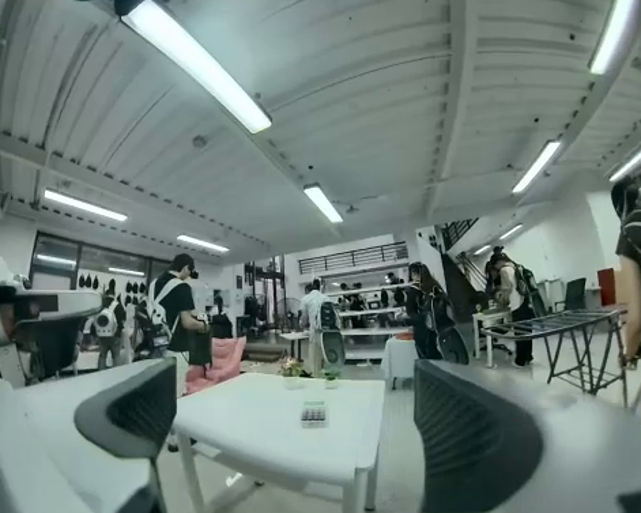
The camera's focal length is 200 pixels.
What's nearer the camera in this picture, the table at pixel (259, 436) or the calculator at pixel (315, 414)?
table

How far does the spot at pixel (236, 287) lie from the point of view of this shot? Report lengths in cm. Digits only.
571.1

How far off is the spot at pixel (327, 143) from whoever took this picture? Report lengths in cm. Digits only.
224.0

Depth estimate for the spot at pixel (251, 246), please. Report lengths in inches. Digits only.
202.3

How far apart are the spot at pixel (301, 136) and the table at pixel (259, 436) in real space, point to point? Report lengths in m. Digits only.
2.462

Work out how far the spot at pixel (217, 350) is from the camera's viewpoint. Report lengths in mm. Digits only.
2161

